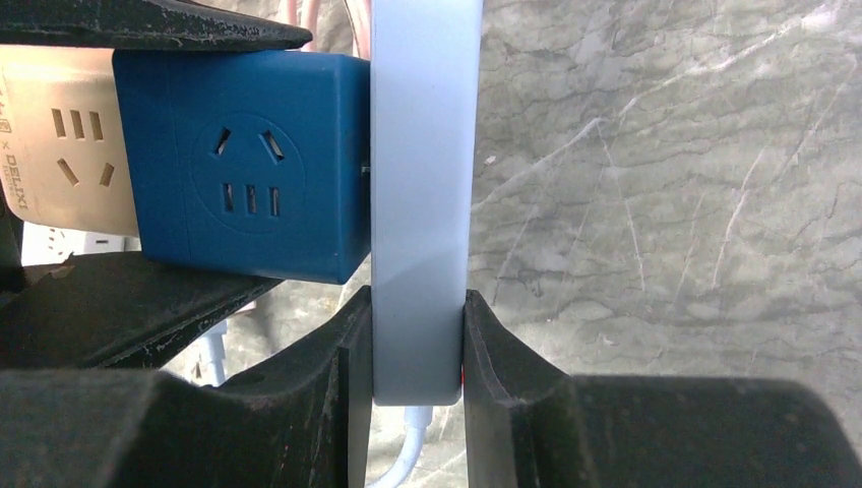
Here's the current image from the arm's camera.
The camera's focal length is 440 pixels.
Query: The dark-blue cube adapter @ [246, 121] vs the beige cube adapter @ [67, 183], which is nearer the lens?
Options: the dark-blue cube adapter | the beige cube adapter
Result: the dark-blue cube adapter
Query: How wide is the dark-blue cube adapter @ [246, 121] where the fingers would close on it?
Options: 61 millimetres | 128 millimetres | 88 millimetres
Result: 61 millimetres
